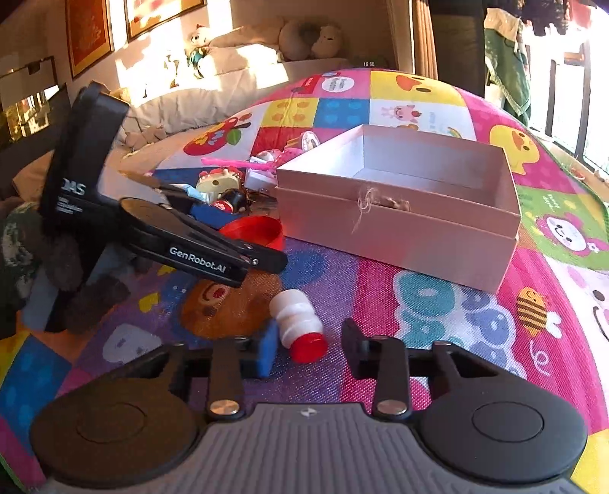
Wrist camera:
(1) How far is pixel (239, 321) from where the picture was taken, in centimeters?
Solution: 19.1 cm
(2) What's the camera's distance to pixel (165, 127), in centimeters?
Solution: 137.0 cm
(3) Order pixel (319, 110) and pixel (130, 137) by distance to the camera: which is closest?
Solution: Pixel (319, 110)
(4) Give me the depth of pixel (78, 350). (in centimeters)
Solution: 16.6 cm
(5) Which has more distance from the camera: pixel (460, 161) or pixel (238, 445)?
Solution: Pixel (460, 161)
